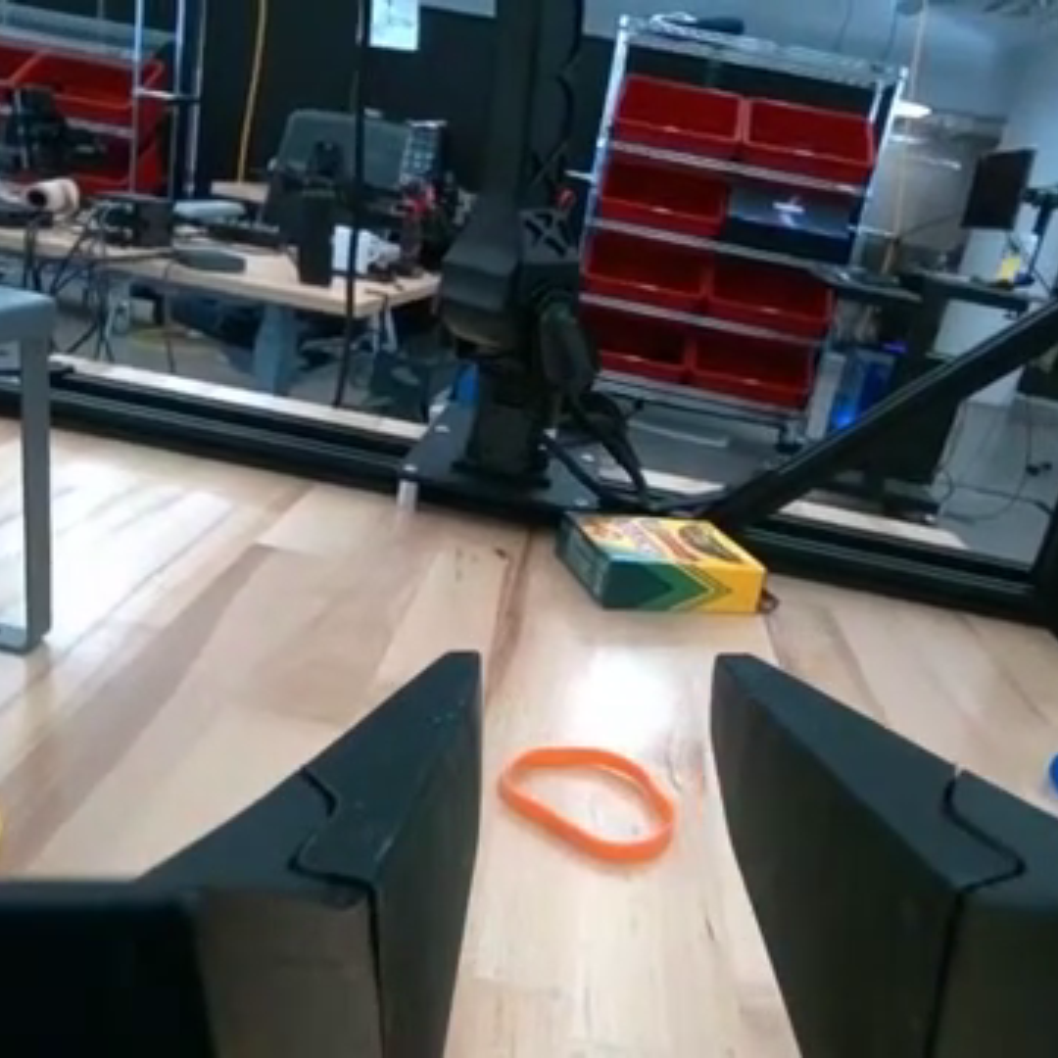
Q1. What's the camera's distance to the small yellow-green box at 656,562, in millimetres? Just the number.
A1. 508

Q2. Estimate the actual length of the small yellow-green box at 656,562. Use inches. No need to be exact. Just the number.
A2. 4

